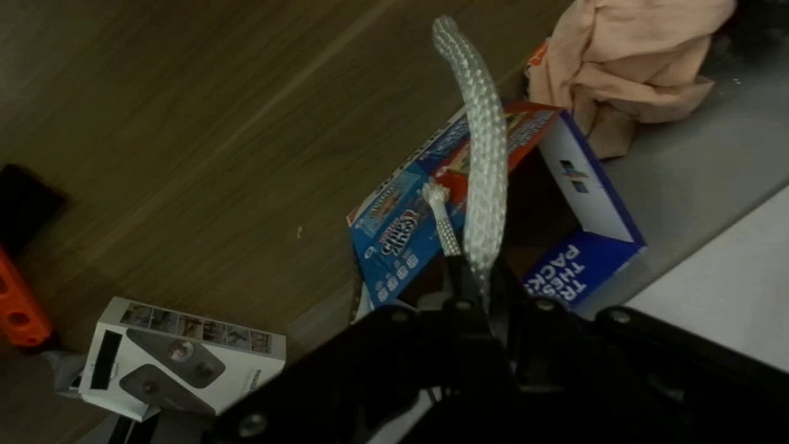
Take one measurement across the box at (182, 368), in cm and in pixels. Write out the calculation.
Actual size ≈ 12.3 cm
Endpoints: (173, 408), (195, 316)
Size in the image = √((195 - 173)² + (408 - 316)²) = 95 px
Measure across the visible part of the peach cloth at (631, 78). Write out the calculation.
Actual size ≈ 21.2 cm
Endpoints: (529, 78), (707, 78)
Size in the image = 707 - 529 = 178 px
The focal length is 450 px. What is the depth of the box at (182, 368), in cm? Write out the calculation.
Depth = focal length × actual size / size in the image = 450 × 12.3 / 95 = 58.3 cm
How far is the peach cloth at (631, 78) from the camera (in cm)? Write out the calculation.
Depth = focal length × actual size / size in the image = 450 × 21.2 / 178 = 53.6 cm
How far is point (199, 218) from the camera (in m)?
0.57
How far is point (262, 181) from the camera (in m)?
0.57
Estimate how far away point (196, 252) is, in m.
0.59
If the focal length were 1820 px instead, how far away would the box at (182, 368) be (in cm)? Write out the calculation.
Depth = focal length × actual size / size in the image = 1820 × 12.3 / 95 = 235.6 cm
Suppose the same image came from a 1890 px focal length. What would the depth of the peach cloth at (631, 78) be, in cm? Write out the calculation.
Depth = focal length × actual size / size in the image = 1890 × 21.2 / 178 = 225.1 cm
